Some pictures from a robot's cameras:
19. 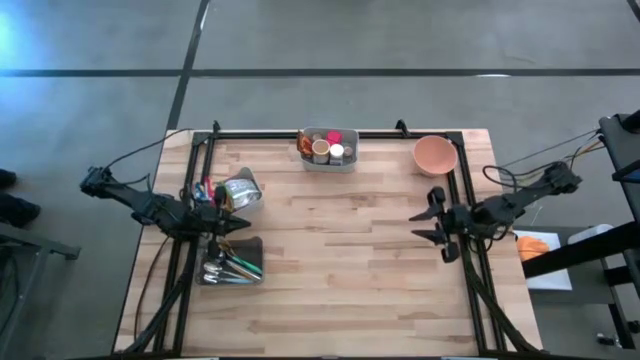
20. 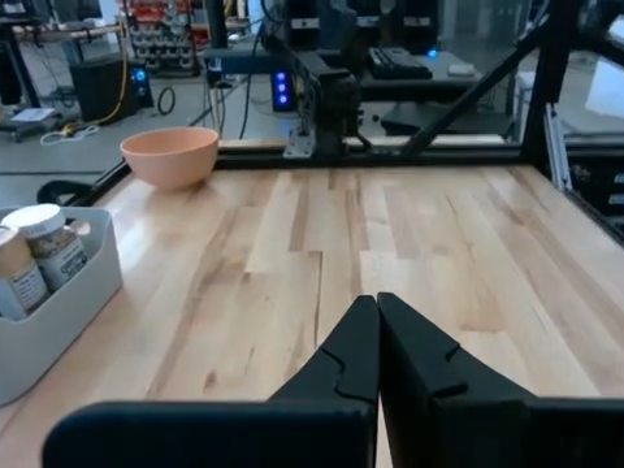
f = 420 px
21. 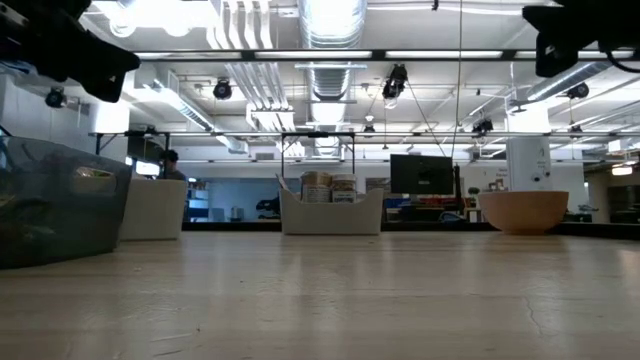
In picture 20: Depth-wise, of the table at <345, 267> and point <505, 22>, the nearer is the table at <345, 267>.
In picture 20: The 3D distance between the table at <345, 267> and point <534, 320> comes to twenty centimetres.
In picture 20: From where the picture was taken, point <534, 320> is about thirty-eight centimetres away.
